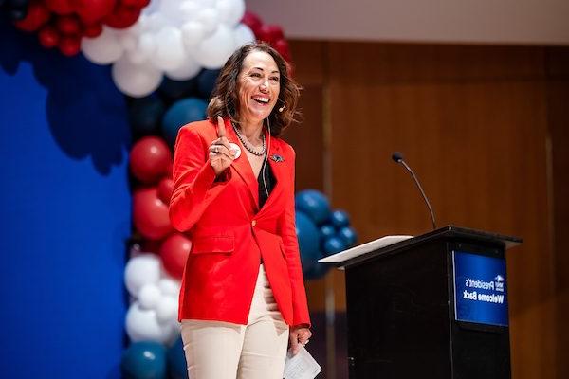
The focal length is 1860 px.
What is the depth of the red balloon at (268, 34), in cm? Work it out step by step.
Endpoints: (255, 33), (284, 35)
True size ~ 17.3 cm
Size in the image = sqrt((284 - 255)**2 + (35 - 33)**2) = 29 px
Depth = focal length * true size / size in the image = 1860 * 17.3 / 29 = 1109.6 cm
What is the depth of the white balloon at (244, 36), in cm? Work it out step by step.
Endpoints: (234, 44), (254, 35)
True size ~ 12.2 cm
Size in the image = sqrt((254 - 234)**2 + (44 - 35)**2) = 22 px
Depth = focal length * true size / size in the image = 1860 * 12.2 / 22 = 1031.5 cm
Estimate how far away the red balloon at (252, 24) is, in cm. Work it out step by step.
Endpoints: (244, 13), (260, 28)
True size ~ 12.9 cm
Size in the image = sqrt((260 - 244)**2 + (28 - 13)**2) = 22 px
Depth = focal length * true size / size in the image = 1860 * 12.9 / 22 = 1090.6 cm
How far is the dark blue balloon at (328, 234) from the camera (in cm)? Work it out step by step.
Endpoints: (323, 224), (323, 242)
True size ~ 11.0 cm
Size in the image = 242 - 224 = 18 px
Depth = focal length * true size / size in the image = 1860 * 11.0 / 18 = 1136.7 cm
